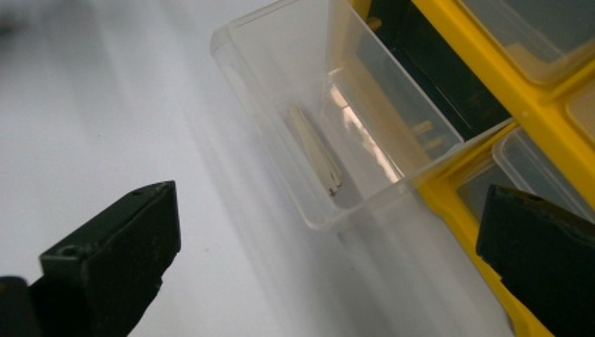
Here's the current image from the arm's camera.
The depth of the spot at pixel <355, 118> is 256 mm.
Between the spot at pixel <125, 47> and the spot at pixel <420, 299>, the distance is 326 mm.
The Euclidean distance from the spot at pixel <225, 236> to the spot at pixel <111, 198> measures 93 mm.
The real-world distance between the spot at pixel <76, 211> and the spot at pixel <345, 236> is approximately 202 mm.
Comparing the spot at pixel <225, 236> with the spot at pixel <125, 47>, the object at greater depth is the spot at pixel <125, 47>.
